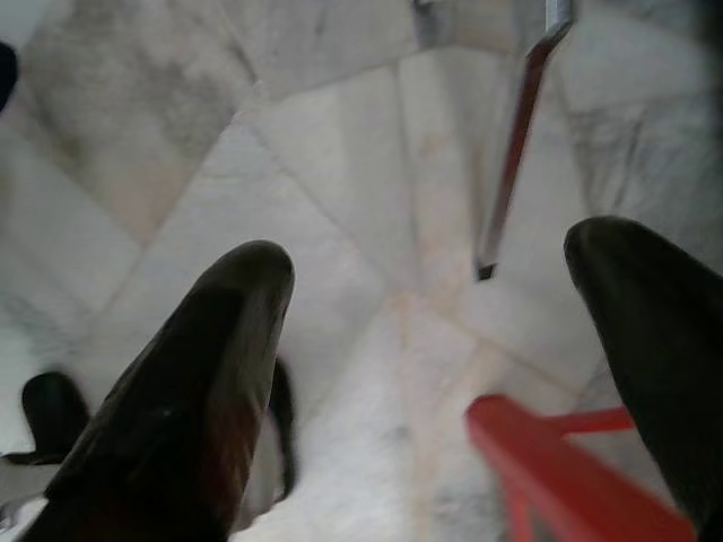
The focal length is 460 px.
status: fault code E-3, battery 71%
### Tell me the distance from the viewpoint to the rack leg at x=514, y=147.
about 0.462 m

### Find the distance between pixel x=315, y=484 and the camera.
about 0.638 m

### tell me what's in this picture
a gripper's two fingers are over a pale stone-tiled floor, with a thin metal leg, a red frame-like object and some dark footwear in view.

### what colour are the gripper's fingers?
the gripper's fingers are black.

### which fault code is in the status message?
it's E-3

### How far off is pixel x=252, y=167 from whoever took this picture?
about 0.644 m

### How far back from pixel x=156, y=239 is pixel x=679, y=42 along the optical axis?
about 0.106 m

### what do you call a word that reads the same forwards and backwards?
it's called a palindrome.

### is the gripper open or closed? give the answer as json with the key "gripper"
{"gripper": "open"}

